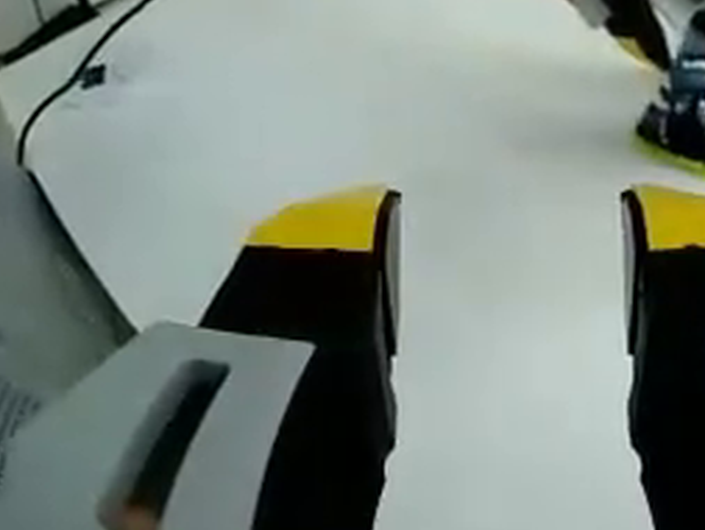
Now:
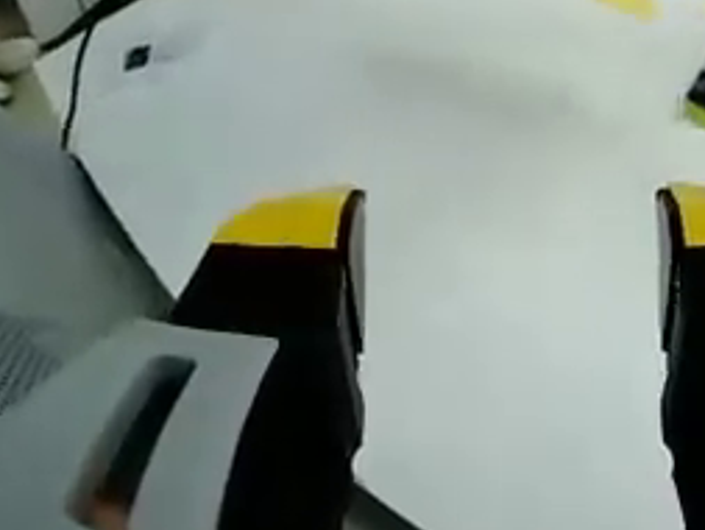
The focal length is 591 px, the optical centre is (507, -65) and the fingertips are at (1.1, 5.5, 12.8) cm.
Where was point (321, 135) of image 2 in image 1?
[280, 157]
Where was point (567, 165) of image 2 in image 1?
[517, 196]
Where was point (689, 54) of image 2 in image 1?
[638, 88]
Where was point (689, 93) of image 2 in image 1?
[638, 127]
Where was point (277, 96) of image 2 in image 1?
[236, 117]
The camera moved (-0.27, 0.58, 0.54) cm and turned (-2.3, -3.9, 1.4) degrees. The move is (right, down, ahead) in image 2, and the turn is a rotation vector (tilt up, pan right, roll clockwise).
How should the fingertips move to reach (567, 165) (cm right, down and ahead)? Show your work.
In image 1: (517, 196)
Lens distortion: too large to triangulate
Estimated depth ≈ 28.9 cm
Right of the camera ≈ 3.1 cm
Down from the camera ≈ 11.9 cm
Offset = (right, down, depth) − fingertips = (3.1, 11.9, 28.9) − (1.1, 5.5, 12.8) = (2.0, 6.4, 16.1) cm
Would the fingertips close on that exact spot? no
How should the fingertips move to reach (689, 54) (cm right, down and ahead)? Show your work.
In image 1: (638, 88)
Lens distortion: small
With the camera's turn undone = (638, 88) rotated by (2.3, 3.9, -1.4) degrees = (683, 62)
Shift in y = 62 − 54 = 8 px, too small to triangulate
Estimated depth ≈ 36.4 cm
Right of the camera ≈ 11.8 cm
Down from the camera ≈ 7.7 cm
Offset = (right, down, depth) − fingertips = (11.8, 7.7, 36.4) − (1.1, 5.5, 12.8) = (10.7, 2.2, 23.6) cm
Would the fingertips close on that exact spot? no
